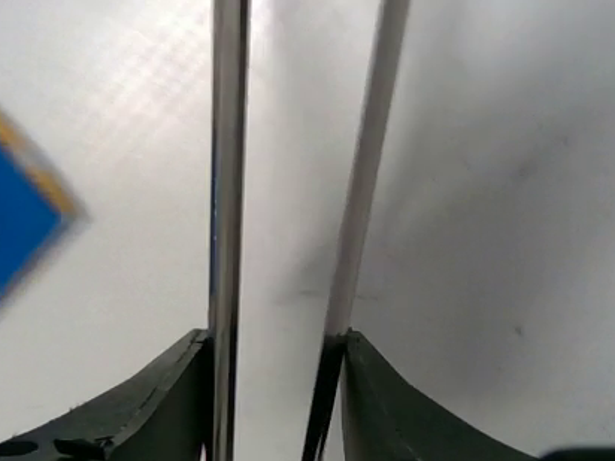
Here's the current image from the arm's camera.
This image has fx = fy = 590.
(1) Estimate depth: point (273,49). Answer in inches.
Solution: approximately 6.8 in
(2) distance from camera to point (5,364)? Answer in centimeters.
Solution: approximately 21.2 cm
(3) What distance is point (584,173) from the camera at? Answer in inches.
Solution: approximately 6.9 in
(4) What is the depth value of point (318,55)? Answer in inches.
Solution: approximately 6.8 in
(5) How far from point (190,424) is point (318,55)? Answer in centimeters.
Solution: approximately 10.9 cm
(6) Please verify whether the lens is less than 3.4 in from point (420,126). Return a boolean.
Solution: false
